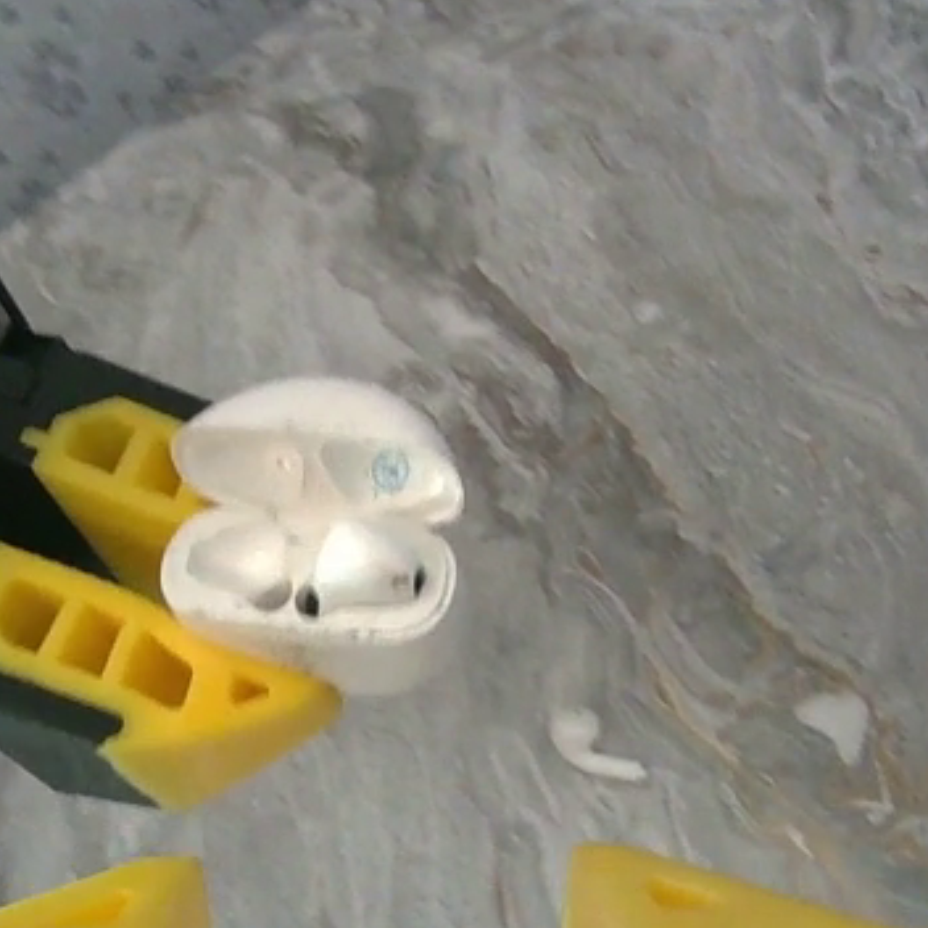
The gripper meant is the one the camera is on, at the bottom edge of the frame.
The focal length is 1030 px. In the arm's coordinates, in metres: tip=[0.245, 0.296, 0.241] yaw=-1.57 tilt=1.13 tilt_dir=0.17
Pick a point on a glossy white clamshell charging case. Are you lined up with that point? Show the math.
Glossy white clamshell charging case: pixel (320, 536)
Spot straight below the gripper: below the image
Offset right in the image ≈ -0.021 m
Offset up in the image ≈ 0.066 m
Image right, in the arm's axes = (cos(yaw), sin(yaw)) = (cos(-1.57), sin(-1.57)) = (0.001, -1.000)
Image up, in the arm's axes = (-sin(yaw), cos(yaw)) = (1.000, 0.001)
Move = offset right · image right + offset up · image up = -0.021 · (0.001, -1.000) + 0.066 · (1.000, 0.001) = (0.066, 0.021) m
New position = tip + move = (0.245, 0.296) + (0.066, 0.021) = (0.311, 0.317) m
Distance to move = √(0.066² + 0.021²) = 0.069 m
Lined up (within 0.02 m)? 0.069 ≥ 0.02, so no
